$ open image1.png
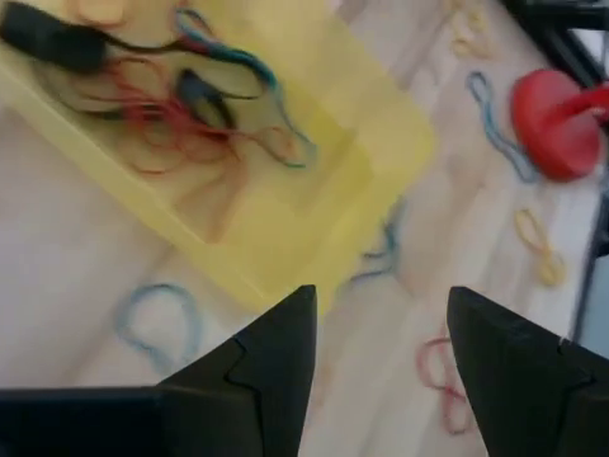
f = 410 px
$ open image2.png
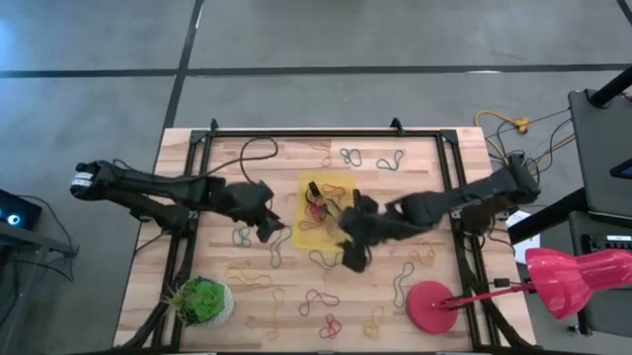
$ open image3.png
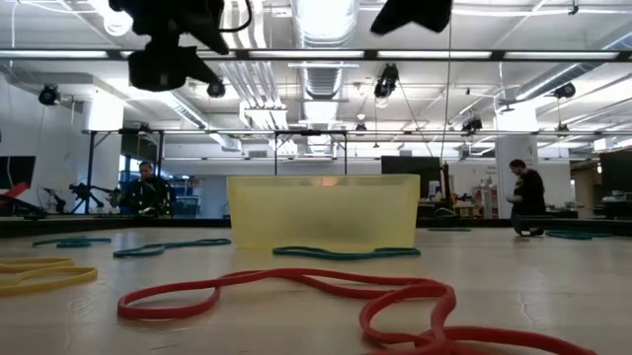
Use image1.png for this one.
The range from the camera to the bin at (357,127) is 35.6 centimetres.
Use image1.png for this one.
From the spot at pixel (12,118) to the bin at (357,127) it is 23.8 centimetres.
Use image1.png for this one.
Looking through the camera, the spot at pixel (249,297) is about 28.0 centimetres away.
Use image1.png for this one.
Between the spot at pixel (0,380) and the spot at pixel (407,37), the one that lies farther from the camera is the spot at pixel (407,37).
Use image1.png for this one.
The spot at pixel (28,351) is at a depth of 22.6 centimetres.
